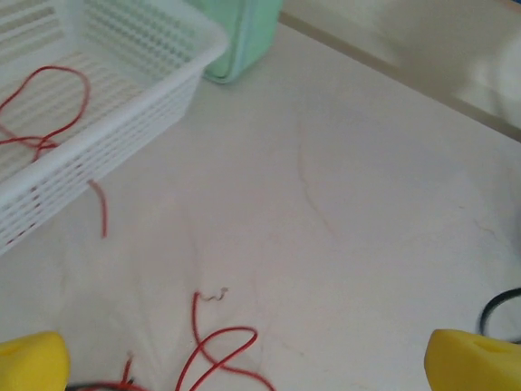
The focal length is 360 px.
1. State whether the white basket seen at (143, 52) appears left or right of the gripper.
left
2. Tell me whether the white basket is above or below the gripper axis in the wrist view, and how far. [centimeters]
6.6 up
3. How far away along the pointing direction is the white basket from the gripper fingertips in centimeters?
39.1
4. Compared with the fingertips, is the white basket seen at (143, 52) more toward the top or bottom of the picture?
top
